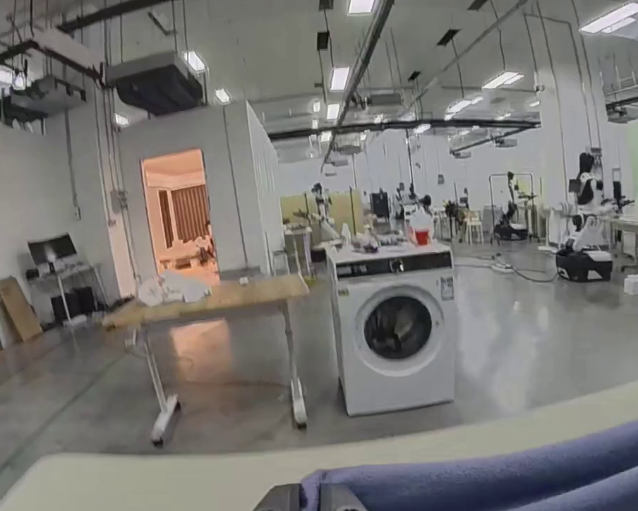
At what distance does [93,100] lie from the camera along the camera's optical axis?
5481 millimetres

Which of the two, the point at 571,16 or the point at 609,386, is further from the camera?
the point at 571,16

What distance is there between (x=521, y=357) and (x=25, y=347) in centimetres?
523.1

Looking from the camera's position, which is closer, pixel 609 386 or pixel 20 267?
pixel 609 386

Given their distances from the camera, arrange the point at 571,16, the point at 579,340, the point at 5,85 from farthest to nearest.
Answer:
the point at 571,16
the point at 5,85
the point at 579,340

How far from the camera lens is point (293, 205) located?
777.5cm

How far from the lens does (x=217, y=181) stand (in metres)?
6.47

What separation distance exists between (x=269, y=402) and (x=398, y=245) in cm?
117.2

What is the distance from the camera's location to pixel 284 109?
846.6 centimetres

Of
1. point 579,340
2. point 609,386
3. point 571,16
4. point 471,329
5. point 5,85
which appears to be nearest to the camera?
point 609,386

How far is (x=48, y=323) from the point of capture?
481.8 cm

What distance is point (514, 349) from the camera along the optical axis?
2.59 meters

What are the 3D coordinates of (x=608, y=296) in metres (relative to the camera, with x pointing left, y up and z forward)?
(-3.067, -0.327, 3.527)

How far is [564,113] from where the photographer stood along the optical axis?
5823 millimetres

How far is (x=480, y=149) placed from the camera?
7.68 metres

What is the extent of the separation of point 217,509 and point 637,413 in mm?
999

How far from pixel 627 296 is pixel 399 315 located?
10.437ft

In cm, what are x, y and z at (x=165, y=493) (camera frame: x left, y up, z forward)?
(31.9, -48.1, 68.1)

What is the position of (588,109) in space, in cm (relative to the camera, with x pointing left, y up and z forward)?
(-464.7, 272.0, 574.5)

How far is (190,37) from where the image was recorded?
7231 millimetres

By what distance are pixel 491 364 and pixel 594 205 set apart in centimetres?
301.8

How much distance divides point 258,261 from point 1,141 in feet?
14.69

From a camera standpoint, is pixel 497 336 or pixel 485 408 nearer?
pixel 485 408
